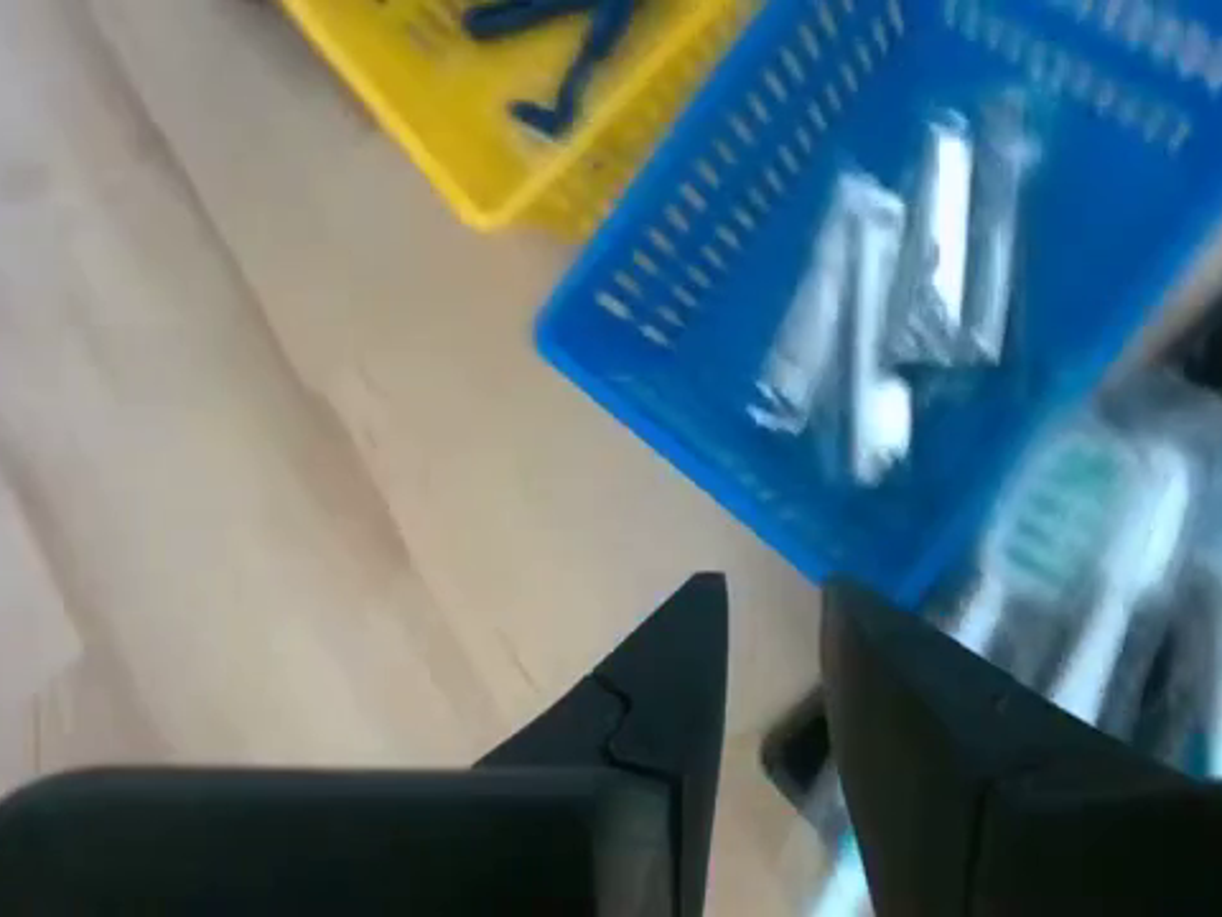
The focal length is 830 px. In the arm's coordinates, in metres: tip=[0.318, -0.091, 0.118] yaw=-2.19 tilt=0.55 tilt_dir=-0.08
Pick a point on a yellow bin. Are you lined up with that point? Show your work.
Yellow bin: at (436, 80)
Going straight down, the gripper lands at: (887, 577)
Offset right in the picture: about -0.142 m
Offset up in the picture: about 0.165 m
Picture right, in the arm's axes = (cos(yaw), sin(yaw)) = (cos(-2.19), sin(-2.19)) = (-0.580, -0.814)
Picture up, in the arm's axes = (-sin(yaw), cos(yaw)) = (0.814, -0.580)
Move = offset right * picture right + offset up * picture up = -0.142 * (-0.580, -0.814) + 0.165 * (0.814, -0.580) = (0.217, 0.020) m
Target = tip + move = (0.318, -0.091) + (0.217, 0.020) = (0.535, -0.071) m
Distance to move = sqrt(0.217^2 + 0.020^2) = 0.218 m
Lined up (within 0.02 m)? 0.218 >= 0.02, so no
